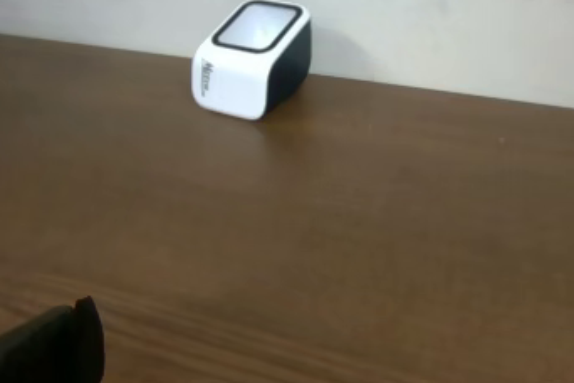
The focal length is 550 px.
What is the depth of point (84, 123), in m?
0.533
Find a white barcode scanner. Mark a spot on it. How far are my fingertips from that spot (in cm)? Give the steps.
Where the fingertips would meet: at (354, 342), depth ≈ 9.5 cm
White barcode scanner: at (254, 57), depth ≈ 52.9 cm
Ahead = object depth − fingertip depth = 52.9 − 9.5 = 43.4 cm
Right of the fingertips ≈ -9.9 cm
Down from the fingertips ≈ -11.7 cm
Distance = √(ahead² + right² + down²) = √(43.4² + (-9.9)² + (-11.7)²) = 46.0 cm
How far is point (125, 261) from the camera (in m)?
0.363
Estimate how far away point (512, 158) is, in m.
0.502
